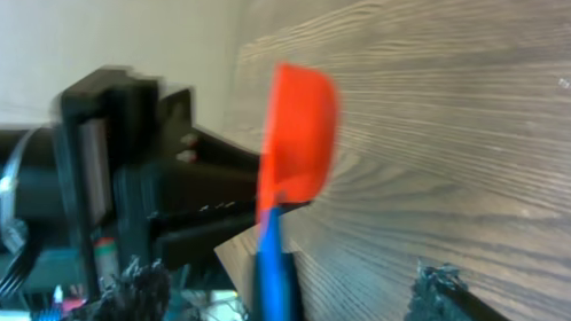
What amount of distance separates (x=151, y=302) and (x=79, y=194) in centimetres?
7.1

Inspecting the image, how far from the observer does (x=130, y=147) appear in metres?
0.151

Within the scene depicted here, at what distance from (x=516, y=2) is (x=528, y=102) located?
67 millimetres

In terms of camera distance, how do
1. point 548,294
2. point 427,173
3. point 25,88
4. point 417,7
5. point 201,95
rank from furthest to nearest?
point 201,95 → point 25,88 → point 417,7 → point 427,173 → point 548,294

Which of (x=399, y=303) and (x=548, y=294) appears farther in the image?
(x=399, y=303)

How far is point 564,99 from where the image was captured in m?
0.195

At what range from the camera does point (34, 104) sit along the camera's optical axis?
651 mm

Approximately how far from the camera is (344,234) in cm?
36.2

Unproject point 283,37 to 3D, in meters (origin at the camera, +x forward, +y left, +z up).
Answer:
(0.578, 0.002, 0.193)

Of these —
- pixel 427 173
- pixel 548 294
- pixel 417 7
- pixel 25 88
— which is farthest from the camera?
pixel 25 88

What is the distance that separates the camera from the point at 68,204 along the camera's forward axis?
0.141m

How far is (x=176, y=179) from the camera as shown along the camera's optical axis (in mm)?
144

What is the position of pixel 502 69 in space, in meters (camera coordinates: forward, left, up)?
(0.230, -0.138, 0.058)

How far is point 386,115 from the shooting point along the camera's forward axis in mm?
327

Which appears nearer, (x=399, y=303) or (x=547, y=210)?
(x=547, y=210)

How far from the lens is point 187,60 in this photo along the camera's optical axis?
2.469ft

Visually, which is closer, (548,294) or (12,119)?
(548,294)

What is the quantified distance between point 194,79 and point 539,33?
656 millimetres

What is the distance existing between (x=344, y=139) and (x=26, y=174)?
29.1cm

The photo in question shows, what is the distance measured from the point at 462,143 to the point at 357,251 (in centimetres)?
14.2

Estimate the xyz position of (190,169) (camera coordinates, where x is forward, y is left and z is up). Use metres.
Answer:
(0.147, 0.037, -0.003)

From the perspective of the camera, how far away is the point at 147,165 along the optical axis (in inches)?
5.54

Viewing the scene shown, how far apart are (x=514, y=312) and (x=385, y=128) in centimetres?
16.9
